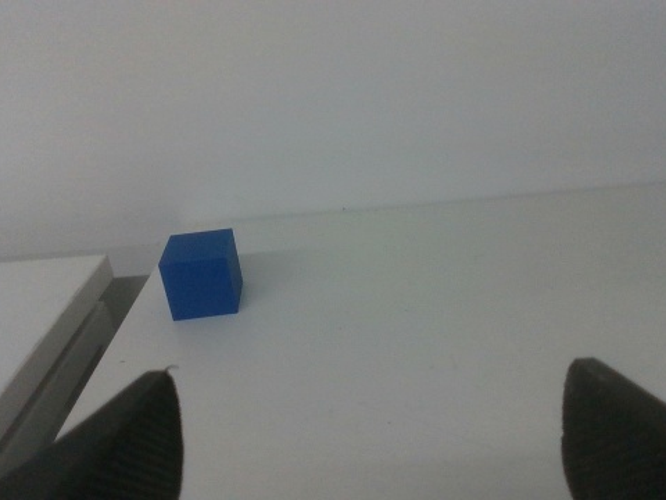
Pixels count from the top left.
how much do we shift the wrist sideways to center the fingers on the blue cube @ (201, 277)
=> left 11.4cm
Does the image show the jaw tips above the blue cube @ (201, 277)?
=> no
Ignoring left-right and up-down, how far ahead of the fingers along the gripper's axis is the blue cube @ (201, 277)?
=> 33.0cm
